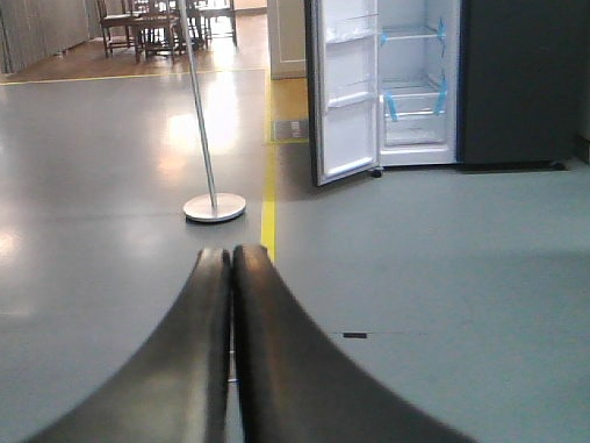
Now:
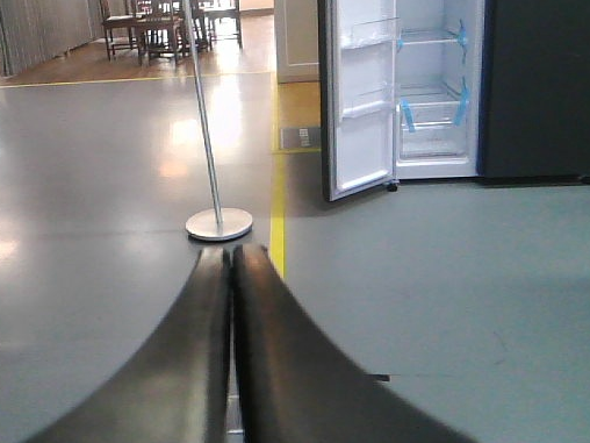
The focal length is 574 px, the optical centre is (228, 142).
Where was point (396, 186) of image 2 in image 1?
[380, 172]
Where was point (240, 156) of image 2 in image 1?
[235, 147]
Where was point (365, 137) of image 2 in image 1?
[350, 126]
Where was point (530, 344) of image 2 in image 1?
[494, 307]
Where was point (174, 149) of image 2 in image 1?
[172, 141]
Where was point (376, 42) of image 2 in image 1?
[359, 37]
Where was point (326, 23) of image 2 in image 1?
[313, 19]
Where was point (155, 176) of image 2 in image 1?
[153, 165]
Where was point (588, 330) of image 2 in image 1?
[548, 295]
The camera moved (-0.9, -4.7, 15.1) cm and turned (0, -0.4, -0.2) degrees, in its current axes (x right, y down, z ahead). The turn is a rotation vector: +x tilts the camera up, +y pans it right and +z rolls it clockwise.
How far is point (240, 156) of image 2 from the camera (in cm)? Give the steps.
In image 1: (235, 147)
Lens distortion: small
Without the rotation = (235, 147) rotated by (0, 0.4, 0.2) degrees = (239, 147)
Shift in y = 147 - 156 = -9 px, too small to triangulate
Depth by eye ≈ 312.5 cm
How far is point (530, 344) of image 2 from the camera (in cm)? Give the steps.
In image 1: (494, 307)
Lens distortion: small
Without the rotation = (494, 307) rotated by (0, 0.4, 0.2) degrees = (498, 308)
Shift in y = 308 - 344 = -36 px
Pixels from centre = 308 - 142 = 166 px
Depth = (focal length × move down - pixels from centre × move ahead) / shift = (574 × (-4.7) - 166 × 15.1) / (-36) = (-2697.8 - 2506.6) / (-36) = -5204.4 / (-36) = 144.6 cm
